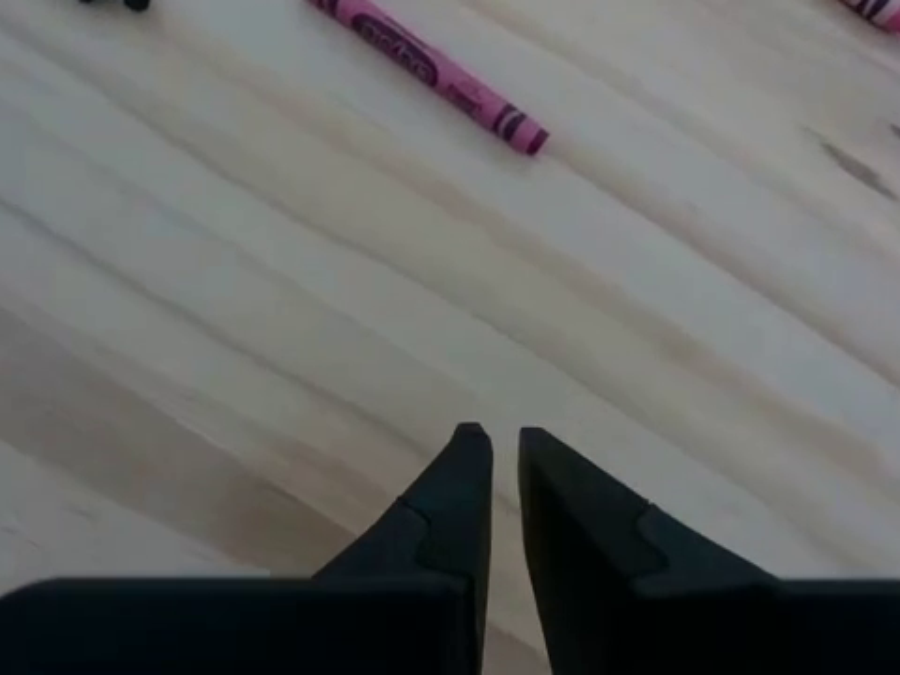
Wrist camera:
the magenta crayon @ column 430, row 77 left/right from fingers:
1.7cm left
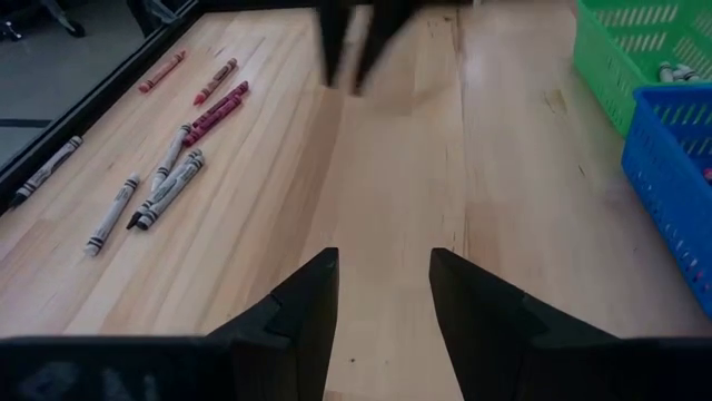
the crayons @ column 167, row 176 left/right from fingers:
17.8cm left
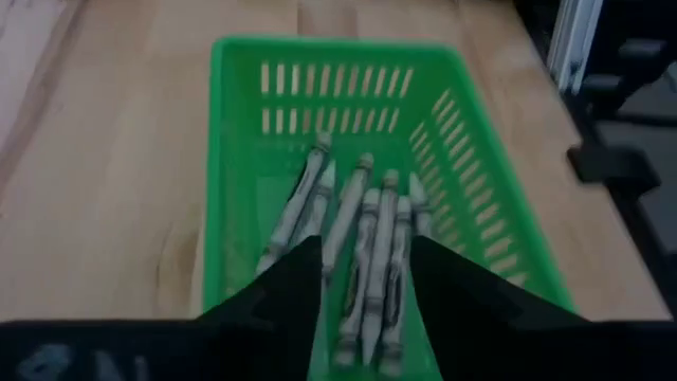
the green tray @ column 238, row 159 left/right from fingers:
5.3cm left
